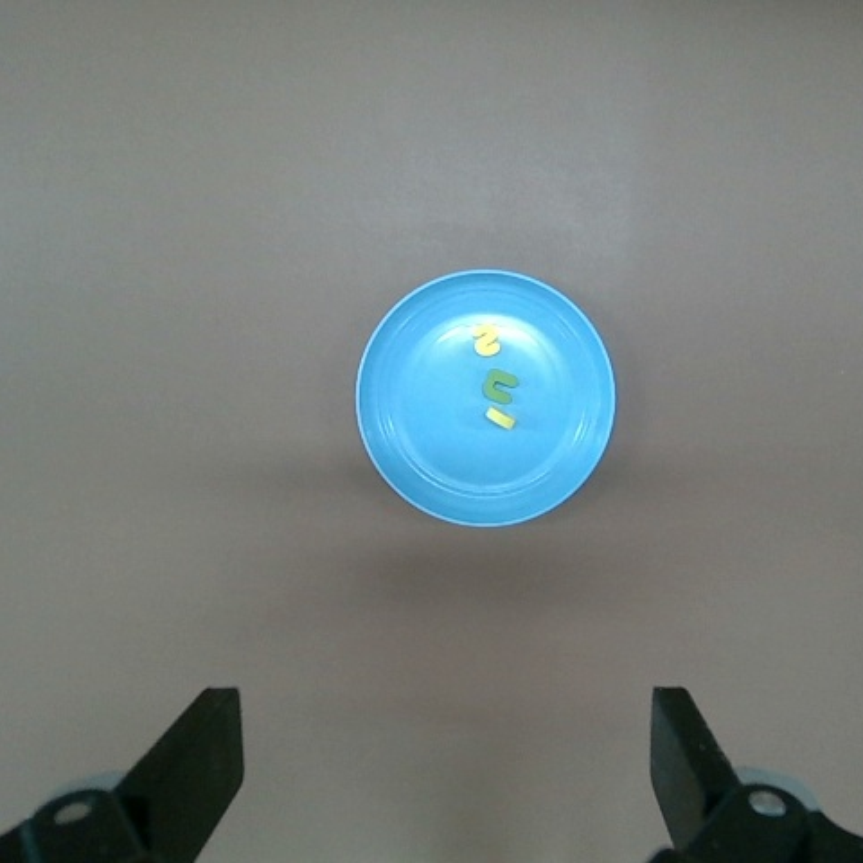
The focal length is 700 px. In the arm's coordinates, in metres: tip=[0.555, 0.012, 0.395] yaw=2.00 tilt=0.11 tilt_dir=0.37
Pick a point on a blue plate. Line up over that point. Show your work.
Blue plate: at (421, 416)
Going straight down, the gripper lands at: (482, 421)
Gap right in the picture ≈ -0.048 m
Gap up in the picture ≈ 0.006 m
Picture right, in the arm's axes = (cos(yaw), sin(yaw)) = (cos(2.00), sin(2.00)) = (-0.416, 0.909)
Picture up, in the arm's axes = (-sin(yaw), cos(yaw)) = (-0.909, -0.416)
Move = gap right × picture right + gap up × picture up = -0.048 × (-0.416, 0.909) + 0.006 × (-0.909, -0.416) = (0.015, -0.046) m
New position = tip + move = (0.555, 0.012) + (0.015, -0.046) = (0.570, -0.034) m
Length of the move = √(0.015² + (-0.046)²) = 0.048 m
Already lined up (within 0.02 m)? 0.048 ≥ 0.02, so no
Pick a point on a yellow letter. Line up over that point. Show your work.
Yellow letter: at (488, 340)
Going straight down, the gripper lands at: (482, 421)
Gap right in the picture ≈ 0.006 m
Gap up in the picture ≈ 0.063 m
Picture right, in the arm's axes = (cos(yaw), sin(yaw)) = (cos(2.00), sin(2.00)) = (-0.416, 0.909)
Picture up, in the arm's axes = (-sin(yaw), cos(yaw)) = (-0.909, -0.416)
Move = gap right × picture right + gap up × picture up = 0.006 × (-0.416, 0.909) + 0.063 × (-0.909, -0.416) = (-0.060, -0.021) m
New position = tip + move = (0.555, 0.012) + (-0.060, -0.021) = (0.495, -0.009) m
Length of the move = √((-0.060)² + (-0.021)²) = 0.064 m
Already lined up (within 0.02 m)? 0.064 ≥ 0.02, so no
